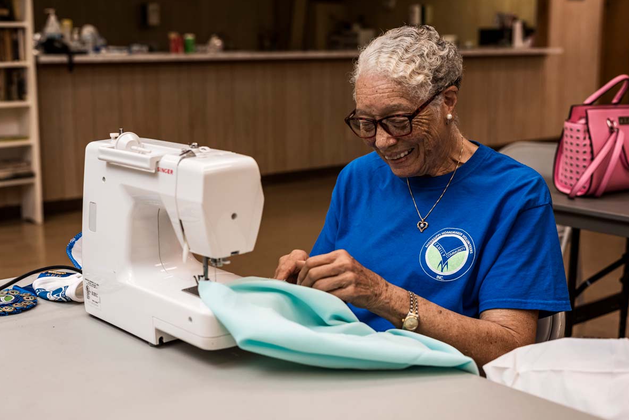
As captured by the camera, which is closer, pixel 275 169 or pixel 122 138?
pixel 122 138

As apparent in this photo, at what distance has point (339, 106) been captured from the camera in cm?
682

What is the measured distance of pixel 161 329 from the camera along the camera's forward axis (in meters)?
1.20

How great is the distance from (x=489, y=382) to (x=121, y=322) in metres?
0.63

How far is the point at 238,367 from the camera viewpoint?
3.70ft

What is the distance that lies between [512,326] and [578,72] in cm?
822

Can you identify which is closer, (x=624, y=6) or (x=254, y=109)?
(x=254, y=109)

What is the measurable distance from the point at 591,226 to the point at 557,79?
6.71 m

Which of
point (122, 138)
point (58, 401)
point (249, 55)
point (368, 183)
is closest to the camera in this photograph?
point (58, 401)

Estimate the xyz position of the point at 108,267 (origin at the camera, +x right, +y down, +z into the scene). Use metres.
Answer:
(-0.37, 0.10, 1.32)

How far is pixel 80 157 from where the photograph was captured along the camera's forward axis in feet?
17.3

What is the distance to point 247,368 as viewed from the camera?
1.12 meters

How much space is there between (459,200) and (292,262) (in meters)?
0.36

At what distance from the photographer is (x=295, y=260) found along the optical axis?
55.8 inches

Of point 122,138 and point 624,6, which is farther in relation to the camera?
point 624,6

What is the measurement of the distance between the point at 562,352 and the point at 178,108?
201 inches

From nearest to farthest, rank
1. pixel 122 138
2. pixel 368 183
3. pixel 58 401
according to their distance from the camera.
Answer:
pixel 58 401
pixel 122 138
pixel 368 183

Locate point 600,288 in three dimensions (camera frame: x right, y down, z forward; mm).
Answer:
(1500, 411, 3881)

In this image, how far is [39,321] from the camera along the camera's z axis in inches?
52.2

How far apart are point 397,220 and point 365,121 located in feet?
0.72

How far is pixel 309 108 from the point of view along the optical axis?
21.7 feet

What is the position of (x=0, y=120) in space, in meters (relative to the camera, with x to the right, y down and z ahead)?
(-2.06, -0.59, 4.86)

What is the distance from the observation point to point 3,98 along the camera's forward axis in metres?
4.78
